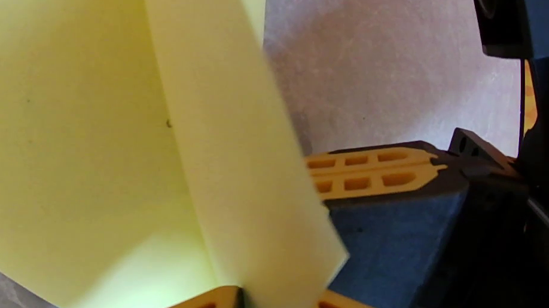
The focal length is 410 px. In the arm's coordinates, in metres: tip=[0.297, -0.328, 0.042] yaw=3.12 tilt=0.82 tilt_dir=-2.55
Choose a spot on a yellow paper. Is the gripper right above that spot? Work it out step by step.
Yellow paper: pixel (271, 240)
Where the gripper would land: (168, 244)
Gap right in the picture ≈ 0.001 m
Gap up in the picture ≈ 0.015 m
Picture right, in the arm's axes = (cos(yaw), sin(yaw)) = (cos(3.12), sin(3.12)) = (-1.000, 0.022)
Picture up, in the arm's axes = (-sin(yaw), cos(yaw)) = (-0.022, -1.000)
Move = gap right × picture right + gap up × picture up = 0.001 × (-1.000, 0.022) + 0.015 × (-0.022, -1.000) = (-0.001, -0.015) m
Target = tip + move = (0.297, -0.328) + (-0.001, -0.015) = (0.296, -0.343) m
Length of the move = √((-0.001)² + (-0.015)²) = 0.015 m
Lined up (within 0.02 m)? 0.015 < 0.02, so yes
